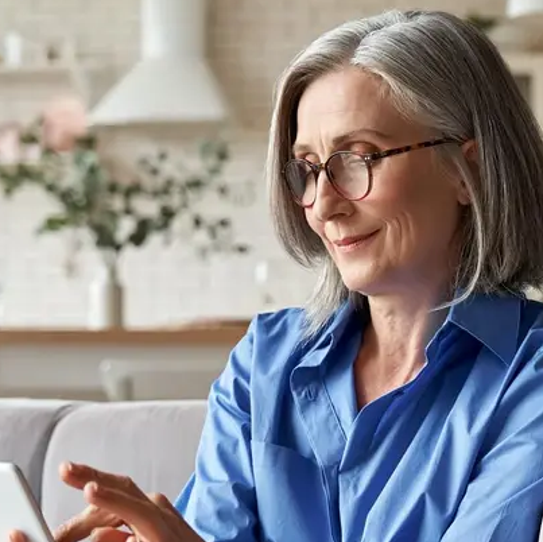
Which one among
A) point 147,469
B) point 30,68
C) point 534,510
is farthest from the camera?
point 30,68

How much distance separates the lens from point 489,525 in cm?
144

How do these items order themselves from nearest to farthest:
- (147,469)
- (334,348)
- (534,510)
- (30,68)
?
(534,510) → (334,348) → (147,469) → (30,68)

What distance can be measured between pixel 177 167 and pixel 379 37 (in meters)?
6.25

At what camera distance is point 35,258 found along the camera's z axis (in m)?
7.97

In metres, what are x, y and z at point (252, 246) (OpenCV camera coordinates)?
(-0.10, -0.13, 7.83)

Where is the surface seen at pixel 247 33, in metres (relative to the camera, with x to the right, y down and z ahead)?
(-0.13, -1.23, 7.95)

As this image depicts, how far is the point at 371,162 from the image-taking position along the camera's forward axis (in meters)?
1.66

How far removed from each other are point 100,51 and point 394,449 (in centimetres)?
661

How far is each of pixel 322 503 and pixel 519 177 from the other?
41 centimetres

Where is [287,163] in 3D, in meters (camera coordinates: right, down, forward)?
(0.02, -0.12, 1.76)

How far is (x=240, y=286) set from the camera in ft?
25.8

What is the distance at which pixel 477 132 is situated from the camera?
65.1 inches

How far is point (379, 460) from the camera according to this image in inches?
63.3

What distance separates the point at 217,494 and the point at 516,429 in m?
0.37

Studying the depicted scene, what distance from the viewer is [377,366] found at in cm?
174

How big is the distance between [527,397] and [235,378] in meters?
0.38

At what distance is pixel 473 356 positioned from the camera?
1646 millimetres

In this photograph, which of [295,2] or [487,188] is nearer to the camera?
[487,188]

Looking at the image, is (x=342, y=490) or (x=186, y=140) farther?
(x=186, y=140)

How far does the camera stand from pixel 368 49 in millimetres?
1660

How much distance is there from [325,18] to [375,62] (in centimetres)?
633

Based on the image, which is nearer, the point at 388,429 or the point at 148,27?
the point at 388,429
